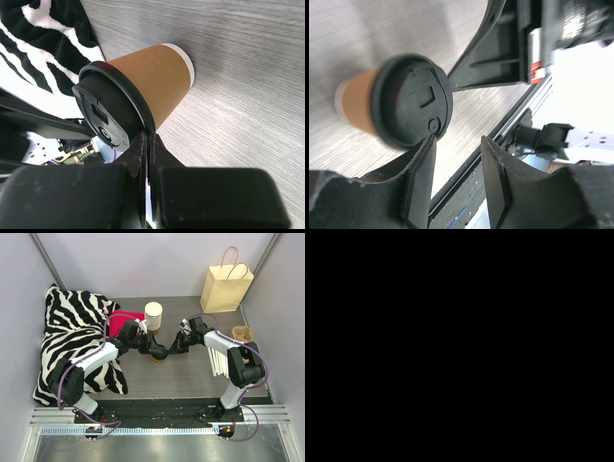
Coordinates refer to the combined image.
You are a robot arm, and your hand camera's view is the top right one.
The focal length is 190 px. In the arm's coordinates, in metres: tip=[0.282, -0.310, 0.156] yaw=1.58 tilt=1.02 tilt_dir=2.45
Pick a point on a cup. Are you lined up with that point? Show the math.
Cup: at (406, 107)
Where the gripper would land if lowered vertically: (434, 132)
Error right in the picture ~ -0.030 m
Error up in the picture ~ 0.025 m
Picture right, in the arm's axes = (cos(yaw), sin(yaw)) = (cos(1.58), sin(1.58)) = (-0.009, 1.000)
Picture up, in the arm's axes = (-sin(yaw), cos(yaw)) = (-1.000, -0.009)
Move = error right * picture right + error up * picture up = -0.030 * (-0.009, 1.000) + 0.025 * (-1.000, -0.009) = (-0.025, -0.030) m
New position = tip + move = (0.282, -0.310) + (-0.025, -0.030) = (0.257, -0.340) m
Distance to move = sqrt((-0.025)**2 + (-0.030)**2) = 0.039 m
Lined up (within 0.02 m)? 0.039 >= 0.02, so no
